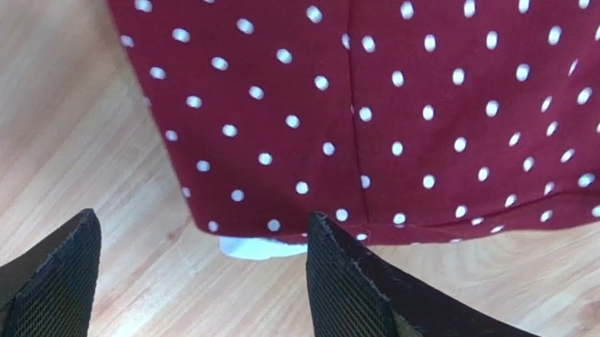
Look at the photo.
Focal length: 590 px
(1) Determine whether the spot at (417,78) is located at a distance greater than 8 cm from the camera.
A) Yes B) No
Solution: A
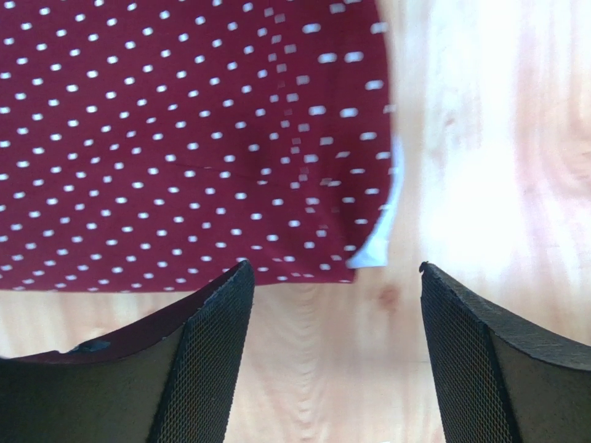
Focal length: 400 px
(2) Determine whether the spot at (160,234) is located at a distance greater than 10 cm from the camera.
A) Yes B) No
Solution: A
